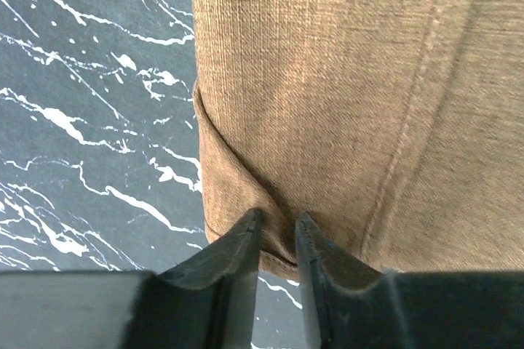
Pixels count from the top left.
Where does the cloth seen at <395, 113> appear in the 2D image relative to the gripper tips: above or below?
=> Above.
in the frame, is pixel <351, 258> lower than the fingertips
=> Yes.
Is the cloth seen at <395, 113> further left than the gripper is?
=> No.
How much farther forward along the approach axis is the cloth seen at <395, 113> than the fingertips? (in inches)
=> 0.4 inches.
